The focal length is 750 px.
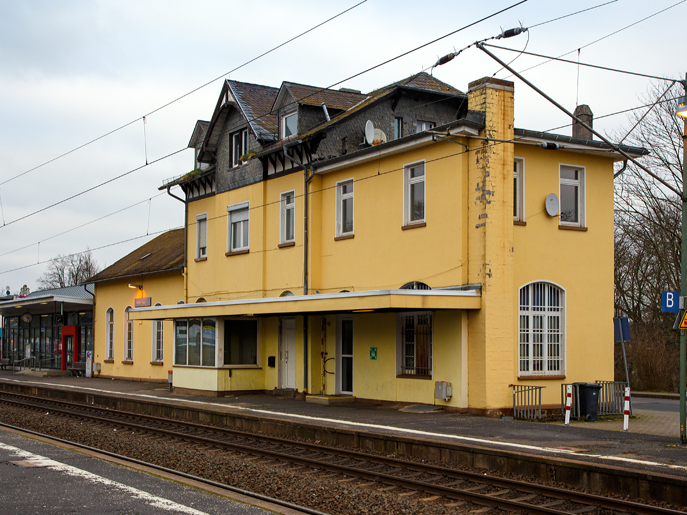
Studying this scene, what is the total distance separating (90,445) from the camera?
574 inches

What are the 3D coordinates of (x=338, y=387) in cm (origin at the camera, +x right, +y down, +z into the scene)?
(-14, 360, 2080)

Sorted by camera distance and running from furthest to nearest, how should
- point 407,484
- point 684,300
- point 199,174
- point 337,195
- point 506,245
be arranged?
point 199,174, point 337,195, point 506,245, point 684,300, point 407,484

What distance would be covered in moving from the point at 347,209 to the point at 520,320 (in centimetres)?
599

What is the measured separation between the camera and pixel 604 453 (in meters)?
11.3

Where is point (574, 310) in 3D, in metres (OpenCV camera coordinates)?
(5.55, 1.26, 18.17)

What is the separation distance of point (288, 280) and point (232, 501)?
13.9 meters

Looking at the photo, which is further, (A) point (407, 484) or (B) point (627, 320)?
(B) point (627, 320)

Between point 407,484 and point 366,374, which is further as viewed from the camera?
point 366,374

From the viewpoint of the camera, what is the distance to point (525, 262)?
1740 cm

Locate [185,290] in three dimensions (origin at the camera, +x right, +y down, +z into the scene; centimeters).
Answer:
(-578, 123, 2754)

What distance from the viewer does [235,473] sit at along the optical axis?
11.2 meters

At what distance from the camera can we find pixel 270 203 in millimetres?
23202

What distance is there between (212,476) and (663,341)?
76.8 ft

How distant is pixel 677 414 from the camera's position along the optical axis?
18.5 metres

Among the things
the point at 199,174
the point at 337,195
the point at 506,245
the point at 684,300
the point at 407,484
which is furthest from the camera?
the point at 199,174

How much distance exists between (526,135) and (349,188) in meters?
5.29

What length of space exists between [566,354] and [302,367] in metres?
7.50

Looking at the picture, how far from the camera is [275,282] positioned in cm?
2281

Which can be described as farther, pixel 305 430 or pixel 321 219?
pixel 321 219

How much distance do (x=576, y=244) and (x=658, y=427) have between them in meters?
4.92

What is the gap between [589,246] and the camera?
1866 centimetres

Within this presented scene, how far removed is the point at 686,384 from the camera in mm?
12780
